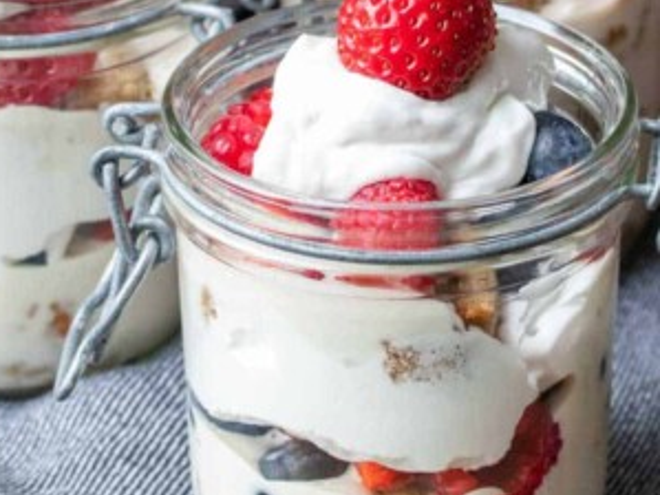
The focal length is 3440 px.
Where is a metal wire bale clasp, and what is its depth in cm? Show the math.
Position in the image: (129, 235)
Opposite edges: (62, 398), (153, 102)
Size in the image = √((153 - 62)² + (398 - 102)²) = 310 px
Actual size ≈ 6.1 cm
Depth = focal length · actual size / size in the image = 3440 · 6.1 / 310 = 67.7 cm
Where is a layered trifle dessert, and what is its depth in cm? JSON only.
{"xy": [396, 297], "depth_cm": 62.9}
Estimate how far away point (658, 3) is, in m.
0.755
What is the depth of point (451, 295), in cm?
63.2
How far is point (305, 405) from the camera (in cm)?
64.1
